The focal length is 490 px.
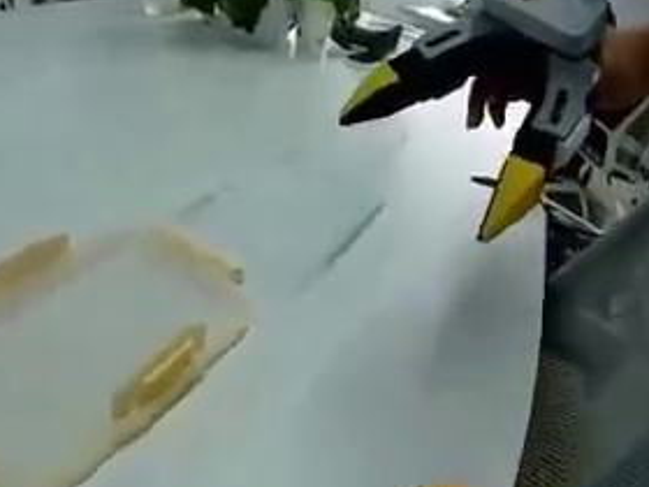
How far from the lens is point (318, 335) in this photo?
273 mm

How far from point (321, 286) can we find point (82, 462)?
0.181 meters

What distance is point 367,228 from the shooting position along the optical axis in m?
0.386

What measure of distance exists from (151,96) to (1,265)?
0.374 metres

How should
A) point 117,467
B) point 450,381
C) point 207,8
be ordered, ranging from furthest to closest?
1. point 207,8
2. point 450,381
3. point 117,467

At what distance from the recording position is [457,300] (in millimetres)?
339

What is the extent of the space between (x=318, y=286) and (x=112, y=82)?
16.14 inches

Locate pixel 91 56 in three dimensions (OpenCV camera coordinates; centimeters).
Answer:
(-32.4, -28.0, 62.2)

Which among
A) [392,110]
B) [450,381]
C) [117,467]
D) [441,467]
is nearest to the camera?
[117,467]

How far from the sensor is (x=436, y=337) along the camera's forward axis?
0.299m

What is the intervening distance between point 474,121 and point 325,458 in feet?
0.887

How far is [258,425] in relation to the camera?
8.37 inches

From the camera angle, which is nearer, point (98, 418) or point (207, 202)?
point (98, 418)

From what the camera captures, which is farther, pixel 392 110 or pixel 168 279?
pixel 392 110

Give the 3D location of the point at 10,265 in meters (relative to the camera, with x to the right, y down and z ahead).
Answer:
(-0.153, 0.010, 0.206)

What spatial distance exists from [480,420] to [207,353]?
15.5 cm

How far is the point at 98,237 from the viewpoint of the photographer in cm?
28.9

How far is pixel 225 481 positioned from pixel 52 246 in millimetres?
149

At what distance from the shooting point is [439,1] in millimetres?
4973

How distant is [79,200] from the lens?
0.320 metres

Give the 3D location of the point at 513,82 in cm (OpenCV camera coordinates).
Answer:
(13.9, -11.2, 31.8)

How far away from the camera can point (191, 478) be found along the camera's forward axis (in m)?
0.180

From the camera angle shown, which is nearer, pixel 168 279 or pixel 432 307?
pixel 168 279
